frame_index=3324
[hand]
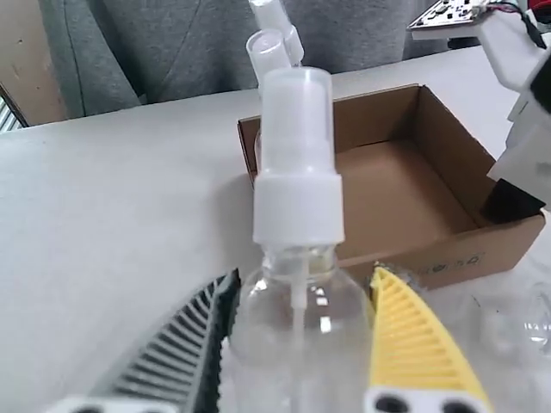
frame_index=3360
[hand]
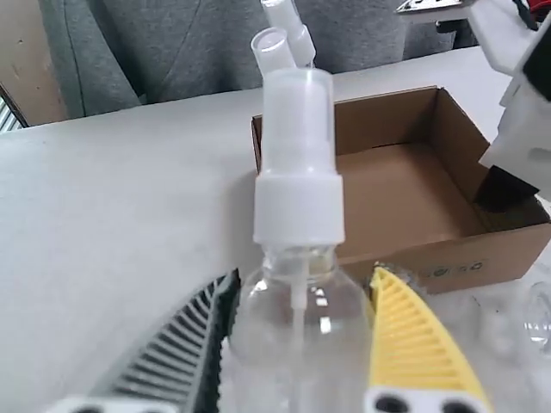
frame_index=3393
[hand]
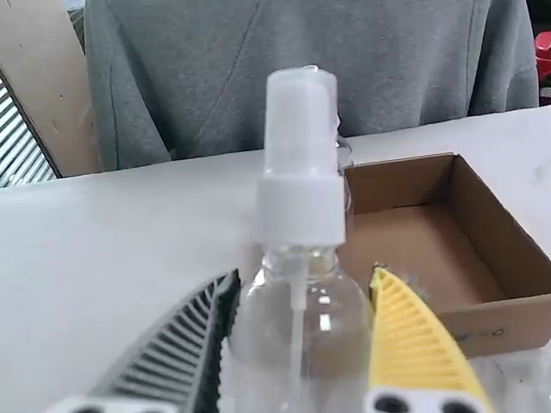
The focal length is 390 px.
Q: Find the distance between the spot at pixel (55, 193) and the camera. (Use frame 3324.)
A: Roughly 370 mm.
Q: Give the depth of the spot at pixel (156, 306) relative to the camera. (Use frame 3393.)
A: Maybe 311 mm.
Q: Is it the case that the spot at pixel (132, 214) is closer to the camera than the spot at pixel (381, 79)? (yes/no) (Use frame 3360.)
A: Yes.
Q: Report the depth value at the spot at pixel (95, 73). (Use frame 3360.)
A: Looks like 464 mm.
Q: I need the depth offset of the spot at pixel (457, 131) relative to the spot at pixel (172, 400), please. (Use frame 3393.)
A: The spot at pixel (457, 131) is farther by 387 mm.
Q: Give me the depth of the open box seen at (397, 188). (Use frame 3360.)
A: 314 mm, roughly.
